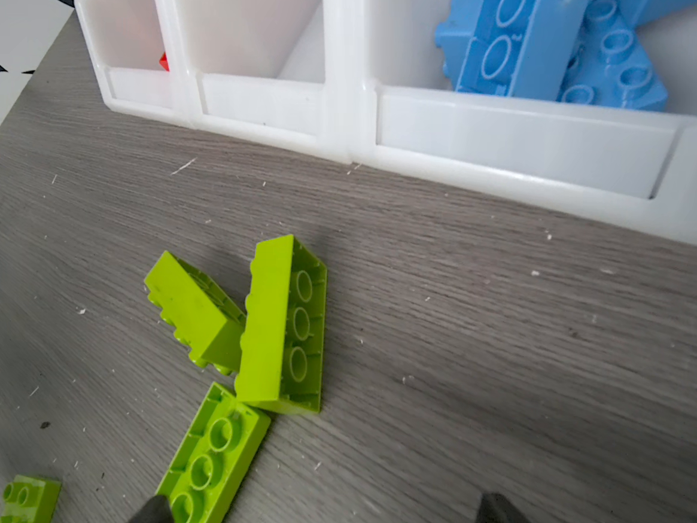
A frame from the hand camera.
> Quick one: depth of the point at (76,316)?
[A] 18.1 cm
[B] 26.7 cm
[B] 26.7 cm
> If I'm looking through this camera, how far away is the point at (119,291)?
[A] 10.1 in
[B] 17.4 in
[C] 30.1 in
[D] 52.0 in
[A] 10.1 in
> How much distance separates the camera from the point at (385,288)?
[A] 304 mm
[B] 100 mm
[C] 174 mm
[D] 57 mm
[C] 174 mm
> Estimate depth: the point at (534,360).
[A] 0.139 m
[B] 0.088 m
[A] 0.139 m
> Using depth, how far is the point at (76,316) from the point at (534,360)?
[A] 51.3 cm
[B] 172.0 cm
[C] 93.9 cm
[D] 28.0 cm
[D] 28.0 cm
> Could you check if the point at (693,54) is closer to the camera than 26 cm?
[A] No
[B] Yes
[B] Yes
